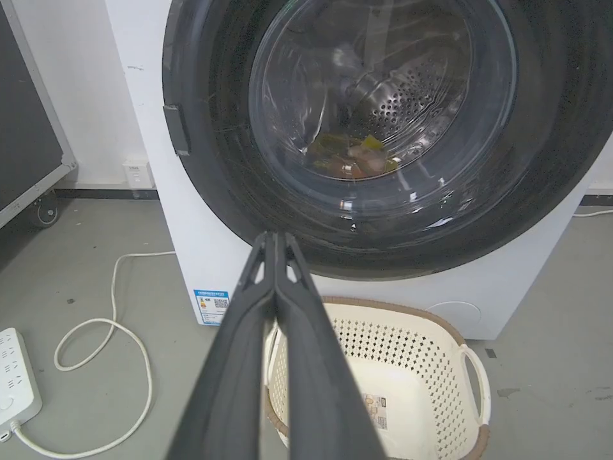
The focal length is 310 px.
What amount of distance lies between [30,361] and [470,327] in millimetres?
915

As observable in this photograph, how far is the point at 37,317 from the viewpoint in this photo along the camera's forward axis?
70.1cm

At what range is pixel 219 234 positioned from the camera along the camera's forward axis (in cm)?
50.2

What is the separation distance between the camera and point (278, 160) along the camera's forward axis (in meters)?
0.439

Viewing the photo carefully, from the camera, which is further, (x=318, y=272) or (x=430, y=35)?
(x=318, y=272)

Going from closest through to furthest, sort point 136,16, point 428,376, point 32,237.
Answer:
point 136,16 → point 428,376 → point 32,237

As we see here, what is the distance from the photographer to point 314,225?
45.8cm

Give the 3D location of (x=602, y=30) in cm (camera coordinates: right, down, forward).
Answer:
(27.6, -18.5, 28.9)

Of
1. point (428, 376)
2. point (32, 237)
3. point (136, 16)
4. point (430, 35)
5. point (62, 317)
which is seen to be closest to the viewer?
point (136, 16)

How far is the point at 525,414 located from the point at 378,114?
0.577 m

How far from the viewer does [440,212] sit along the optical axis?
432mm

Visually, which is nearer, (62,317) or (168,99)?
(168,99)

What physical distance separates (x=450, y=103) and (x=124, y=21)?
402 mm

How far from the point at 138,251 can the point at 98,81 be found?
1.734 ft

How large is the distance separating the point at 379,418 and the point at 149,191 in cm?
99.9

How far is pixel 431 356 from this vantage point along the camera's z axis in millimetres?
564

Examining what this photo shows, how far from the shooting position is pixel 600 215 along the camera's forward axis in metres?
1.027

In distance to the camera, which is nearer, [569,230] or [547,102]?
[547,102]

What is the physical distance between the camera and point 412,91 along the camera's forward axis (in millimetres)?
402

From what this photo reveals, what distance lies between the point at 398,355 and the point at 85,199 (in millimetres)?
1210

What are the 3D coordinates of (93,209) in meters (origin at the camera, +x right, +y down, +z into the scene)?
(-0.788, -0.075, 1.078)

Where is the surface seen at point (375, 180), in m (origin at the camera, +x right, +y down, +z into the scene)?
(0.099, -0.073, 0.470)

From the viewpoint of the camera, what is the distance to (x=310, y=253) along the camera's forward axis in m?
0.464
